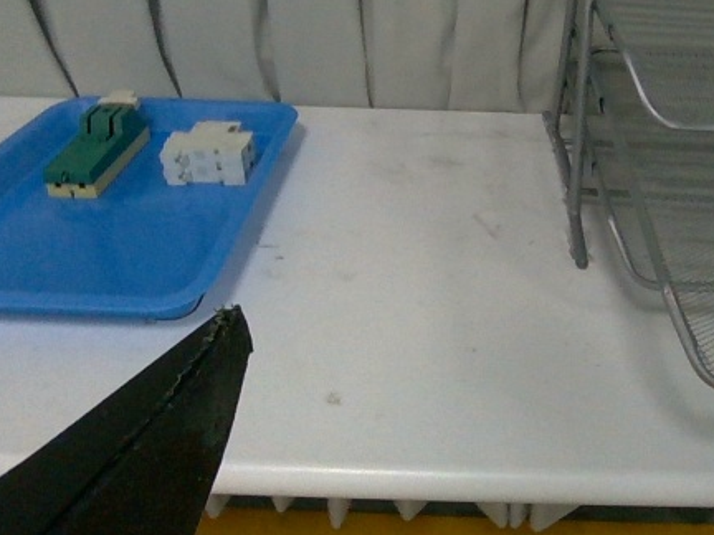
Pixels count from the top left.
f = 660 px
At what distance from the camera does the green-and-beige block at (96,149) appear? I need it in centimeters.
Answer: 64.0 cm
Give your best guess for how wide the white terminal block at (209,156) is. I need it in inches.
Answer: 3.4 in
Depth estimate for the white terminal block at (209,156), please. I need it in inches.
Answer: 24.4 in
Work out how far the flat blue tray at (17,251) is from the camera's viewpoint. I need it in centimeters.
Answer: 54.1 cm
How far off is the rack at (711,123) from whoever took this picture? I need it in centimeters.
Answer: 41.1 cm
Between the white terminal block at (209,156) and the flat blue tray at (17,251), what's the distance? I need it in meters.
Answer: 0.174 m
